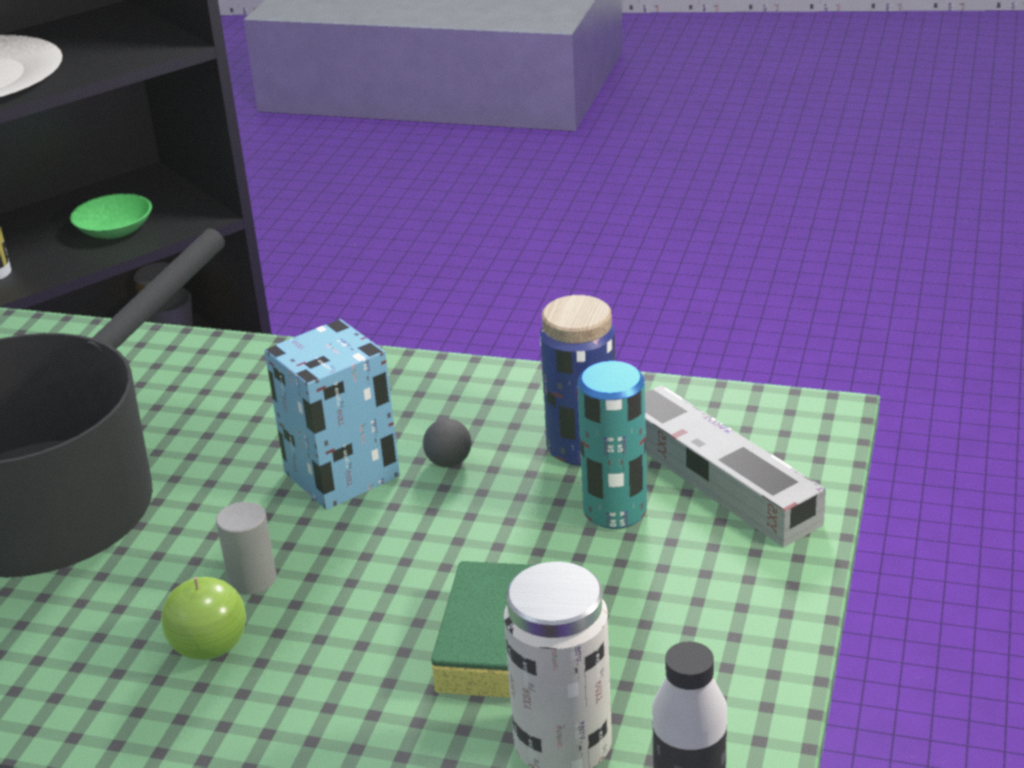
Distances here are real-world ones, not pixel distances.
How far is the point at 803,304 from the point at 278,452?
1.987 m

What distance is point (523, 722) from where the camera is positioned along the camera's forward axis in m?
1.093

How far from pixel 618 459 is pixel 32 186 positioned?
1551 millimetres

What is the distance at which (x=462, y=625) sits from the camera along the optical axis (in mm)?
1199

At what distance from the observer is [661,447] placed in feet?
4.588

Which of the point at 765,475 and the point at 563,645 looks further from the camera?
the point at 765,475

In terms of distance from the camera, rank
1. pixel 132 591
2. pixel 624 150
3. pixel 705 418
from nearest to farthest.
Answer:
pixel 132 591 → pixel 705 418 → pixel 624 150

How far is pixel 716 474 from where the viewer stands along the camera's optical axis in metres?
1.344

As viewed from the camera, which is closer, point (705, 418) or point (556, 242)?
point (705, 418)

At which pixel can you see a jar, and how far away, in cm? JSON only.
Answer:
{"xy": [565, 359], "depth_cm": 135.1}

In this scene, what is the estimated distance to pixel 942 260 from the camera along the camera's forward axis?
11.105 ft

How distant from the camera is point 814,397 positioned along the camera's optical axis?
148.3cm

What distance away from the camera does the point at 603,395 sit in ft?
4.152

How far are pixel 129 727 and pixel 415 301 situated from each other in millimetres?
2234

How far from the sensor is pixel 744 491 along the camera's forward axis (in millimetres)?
1320

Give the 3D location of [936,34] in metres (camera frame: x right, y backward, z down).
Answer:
(1.156, -4.437, -0.952)

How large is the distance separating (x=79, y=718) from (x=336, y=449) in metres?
0.307

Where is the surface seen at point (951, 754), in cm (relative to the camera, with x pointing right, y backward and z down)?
(60.1, -223.0, 50.7)

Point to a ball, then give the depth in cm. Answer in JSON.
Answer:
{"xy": [447, 442], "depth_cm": 139.7}
